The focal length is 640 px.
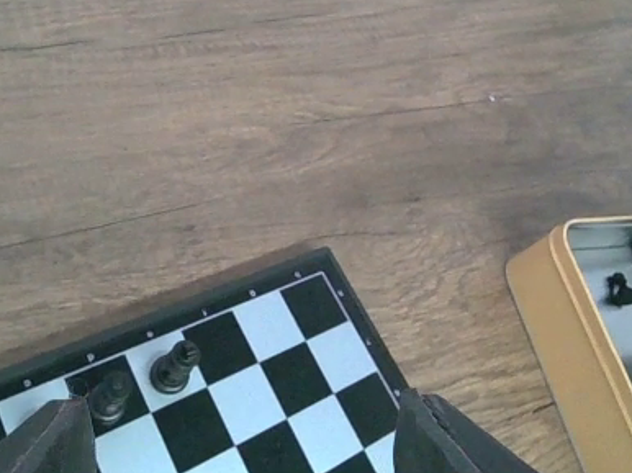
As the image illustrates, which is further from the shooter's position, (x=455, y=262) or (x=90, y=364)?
(x=455, y=262)

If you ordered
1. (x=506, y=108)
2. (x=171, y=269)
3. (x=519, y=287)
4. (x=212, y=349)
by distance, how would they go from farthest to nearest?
(x=506, y=108) > (x=519, y=287) > (x=171, y=269) > (x=212, y=349)

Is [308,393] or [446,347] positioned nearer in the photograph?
[308,393]

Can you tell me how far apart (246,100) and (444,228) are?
0.166 metres

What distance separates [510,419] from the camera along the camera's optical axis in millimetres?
413

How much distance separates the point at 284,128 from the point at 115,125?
11.8 cm

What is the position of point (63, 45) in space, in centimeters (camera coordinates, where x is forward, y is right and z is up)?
(40.4, -16.7, 12.7)

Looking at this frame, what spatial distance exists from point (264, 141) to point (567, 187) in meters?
0.260

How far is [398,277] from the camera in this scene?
42.8cm

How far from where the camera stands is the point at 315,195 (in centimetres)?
43.1

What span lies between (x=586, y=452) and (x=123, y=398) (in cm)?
28.4

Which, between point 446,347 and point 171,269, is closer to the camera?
point 171,269

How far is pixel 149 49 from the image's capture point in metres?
0.431

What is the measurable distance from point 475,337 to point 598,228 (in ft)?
0.390

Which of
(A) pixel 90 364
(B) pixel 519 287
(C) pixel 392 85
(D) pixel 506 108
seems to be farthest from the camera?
(D) pixel 506 108

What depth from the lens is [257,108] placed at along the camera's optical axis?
446 millimetres

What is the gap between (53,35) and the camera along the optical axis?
1.323ft

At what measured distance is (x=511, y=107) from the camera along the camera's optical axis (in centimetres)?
56.2

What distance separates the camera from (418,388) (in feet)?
1.300

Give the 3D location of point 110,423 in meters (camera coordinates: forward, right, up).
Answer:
(0.294, -0.096, -0.087)

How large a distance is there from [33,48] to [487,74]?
376mm

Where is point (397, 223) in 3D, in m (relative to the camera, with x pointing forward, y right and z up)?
(0.449, 0.054, 0.009)

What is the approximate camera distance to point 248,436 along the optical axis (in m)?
0.322
